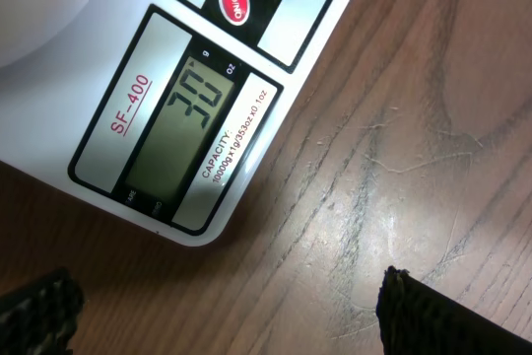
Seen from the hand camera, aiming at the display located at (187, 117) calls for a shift up.
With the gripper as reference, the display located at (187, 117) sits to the left.
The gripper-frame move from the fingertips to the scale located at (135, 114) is 3 centimeters to the left, 4 centimeters up and 4 centimeters forward.
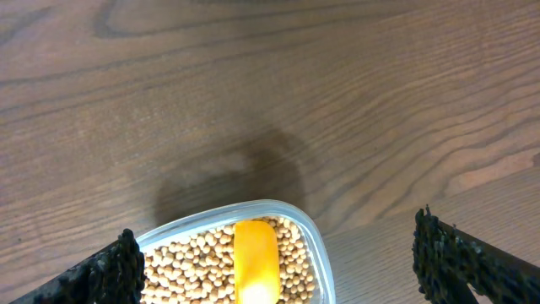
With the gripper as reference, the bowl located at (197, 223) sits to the left.
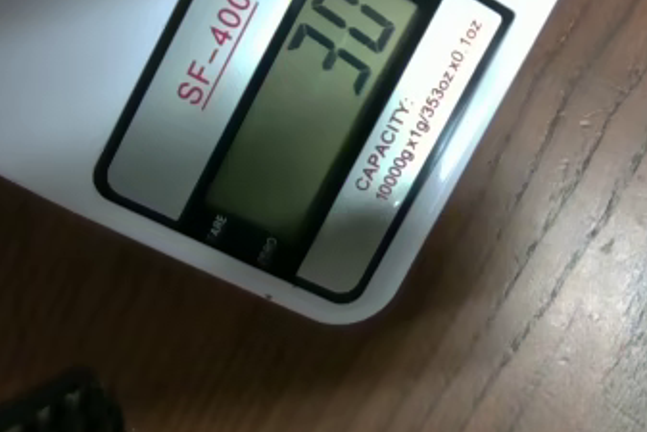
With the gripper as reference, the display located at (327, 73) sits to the left.
